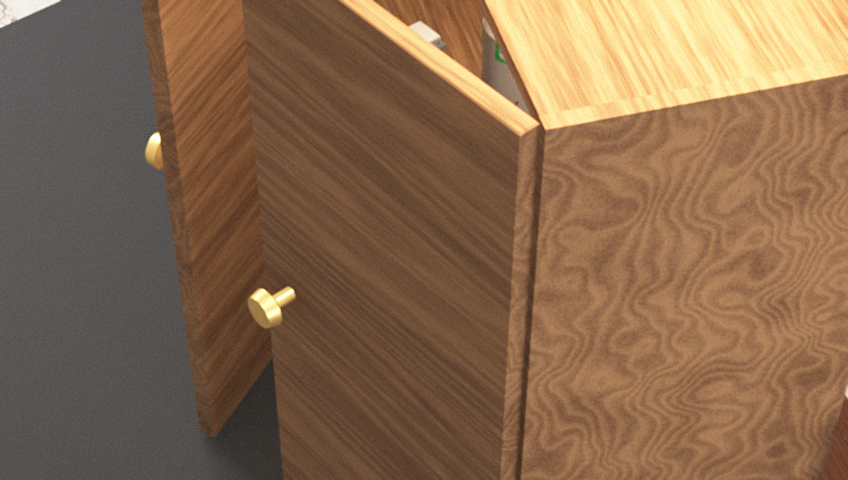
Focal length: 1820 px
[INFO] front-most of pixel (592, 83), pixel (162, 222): pixel (592, 83)
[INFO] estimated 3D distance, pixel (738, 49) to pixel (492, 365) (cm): 23.8
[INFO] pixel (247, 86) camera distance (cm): 135.5
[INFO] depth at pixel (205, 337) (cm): 143.5
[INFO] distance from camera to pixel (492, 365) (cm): 106.5
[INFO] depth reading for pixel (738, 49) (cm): 96.7
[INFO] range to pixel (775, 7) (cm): 99.2
